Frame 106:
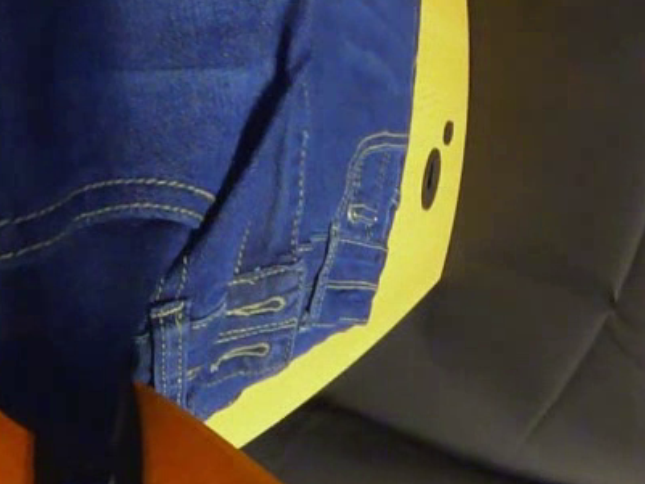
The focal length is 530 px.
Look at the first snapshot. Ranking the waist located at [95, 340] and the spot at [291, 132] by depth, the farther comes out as the spot at [291, 132].
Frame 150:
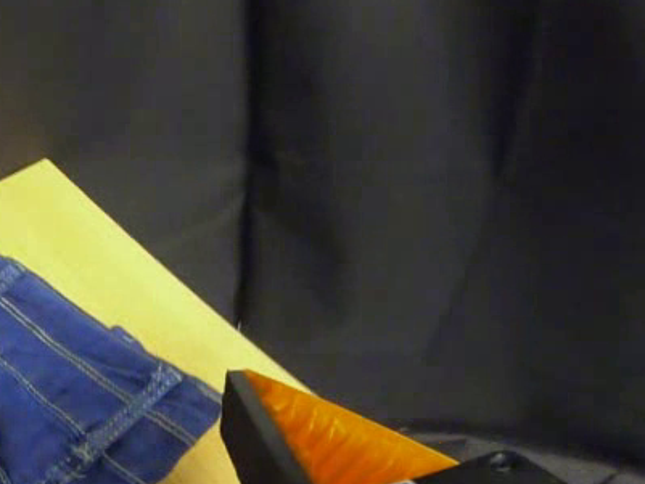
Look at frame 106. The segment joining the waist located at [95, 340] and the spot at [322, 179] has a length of 0.122 m.
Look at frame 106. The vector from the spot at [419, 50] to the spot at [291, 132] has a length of 0.196 m.
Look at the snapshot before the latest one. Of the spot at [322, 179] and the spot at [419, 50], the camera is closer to the spot at [322, 179].
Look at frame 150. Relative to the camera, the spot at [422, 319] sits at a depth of 0.636 m.
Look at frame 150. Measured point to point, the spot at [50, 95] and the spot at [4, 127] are 0.041 m apart.
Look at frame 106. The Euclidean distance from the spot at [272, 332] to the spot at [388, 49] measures 0.172 m.
